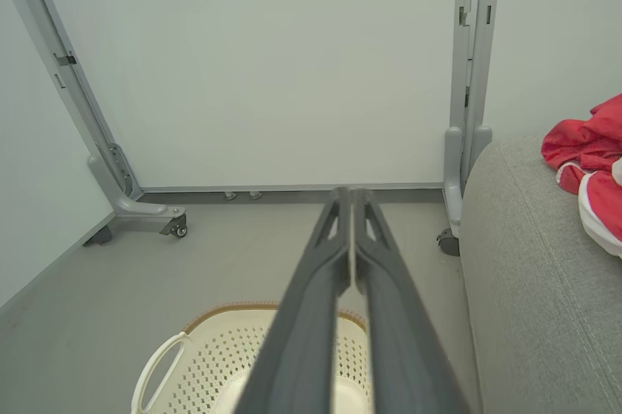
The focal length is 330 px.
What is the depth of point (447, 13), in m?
0.684
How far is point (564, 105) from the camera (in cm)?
73.2
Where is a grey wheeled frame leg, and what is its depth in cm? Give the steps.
Position in the image: (128, 209)
Edges: (95, 178), (185, 233)
Size in the image = sqrt((185 - 95)^2 + (233 - 178)^2) = 105 px
Real size: about 27.9 cm
Distance from the camera = focal length * real size / size in the image = 330 * 27.9 / 105 = 87.7 cm
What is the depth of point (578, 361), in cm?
23.5
